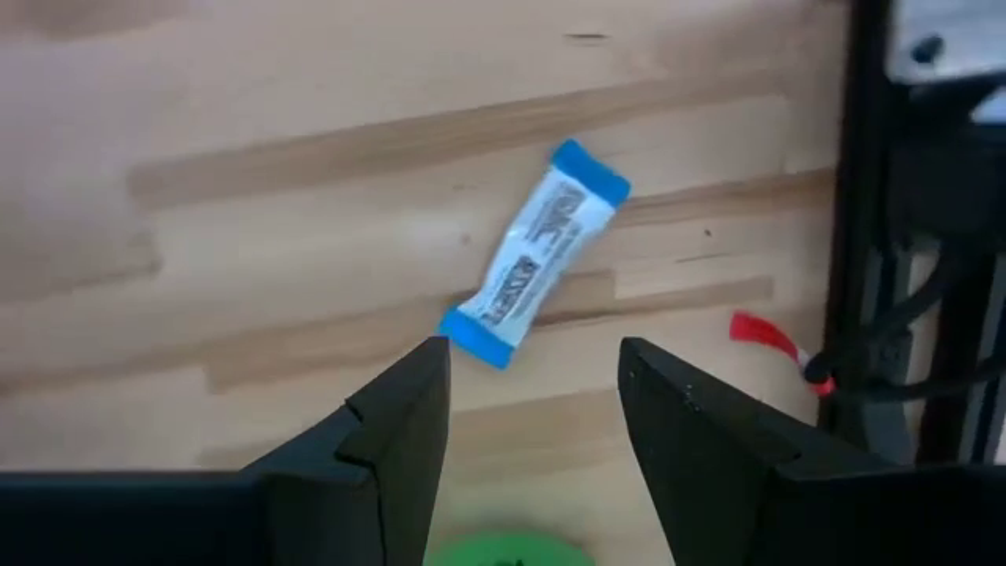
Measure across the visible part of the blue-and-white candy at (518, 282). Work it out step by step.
Real size: about 9.3 cm
Opposite edges: (471, 354), (600, 160)
Apparent size = sqrt((600 - 471)^2 + (354 - 160)^2) = 233 px
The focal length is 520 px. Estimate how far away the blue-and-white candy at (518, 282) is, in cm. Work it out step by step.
Depth = focal length * real size / apparent size = 520 * 9.3 / 233 = 20.8 cm
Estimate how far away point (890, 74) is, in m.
0.176
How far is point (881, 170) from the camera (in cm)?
19.3
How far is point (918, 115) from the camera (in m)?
0.182
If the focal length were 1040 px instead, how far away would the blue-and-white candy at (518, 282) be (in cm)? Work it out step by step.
Depth = focal length * real size / apparent size = 1040 * 9.3 / 233 = 41.5 cm
